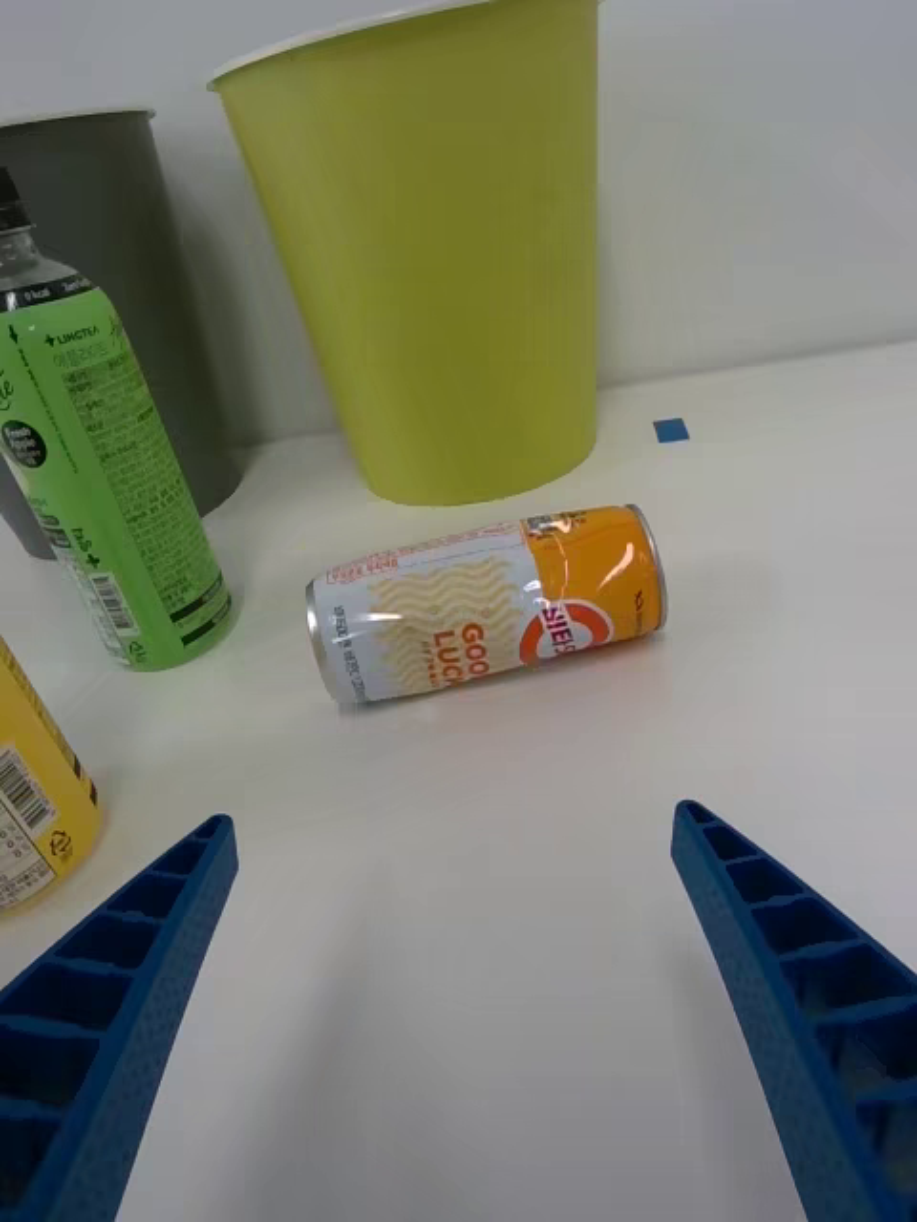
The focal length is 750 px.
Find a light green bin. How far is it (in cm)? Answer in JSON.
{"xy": [440, 241], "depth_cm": 35.4}
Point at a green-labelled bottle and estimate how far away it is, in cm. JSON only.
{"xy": [107, 480], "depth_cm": 30.0}
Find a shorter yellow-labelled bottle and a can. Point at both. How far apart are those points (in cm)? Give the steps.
Shorter yellow-labelled bottle: pixel (37, 785), depth ≈ 23.4 cm
Can: pixel (491, 600), depth ≈ 27.5 cm
Offset across the image ≈ 15.7 cm
Depth offset = 27.5 − 23.4 = 4.1 cm
Total distance = √(offset across the image² + depth offset²) = √(15.7² + 4.1²) = 16.2 cm
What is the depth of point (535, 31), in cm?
31.5
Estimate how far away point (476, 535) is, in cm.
29.0
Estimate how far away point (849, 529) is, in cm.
34.2
